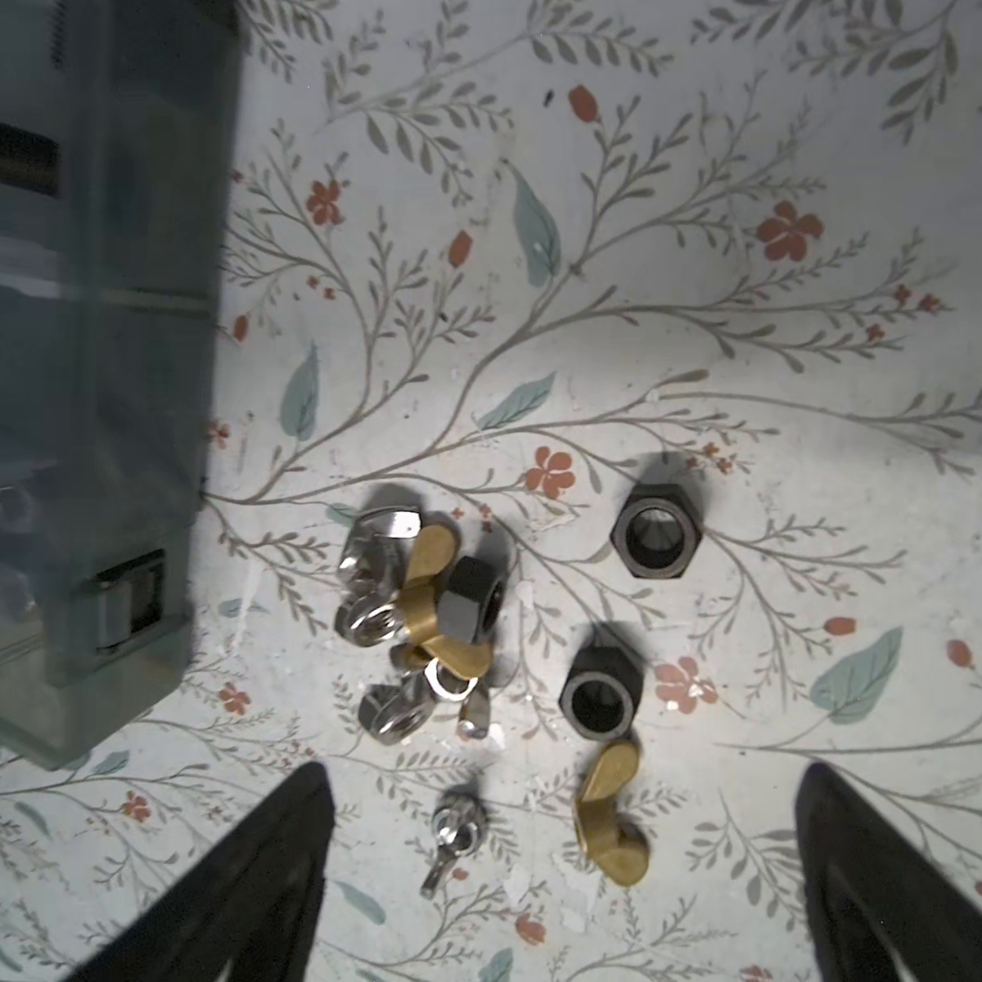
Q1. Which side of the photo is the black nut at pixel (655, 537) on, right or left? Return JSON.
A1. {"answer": "right"}

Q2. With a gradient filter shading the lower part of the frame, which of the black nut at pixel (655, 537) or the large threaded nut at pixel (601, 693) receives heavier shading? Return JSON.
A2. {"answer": "the large threaded nut"}

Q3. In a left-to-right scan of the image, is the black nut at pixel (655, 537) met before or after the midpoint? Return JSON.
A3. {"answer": "after"}

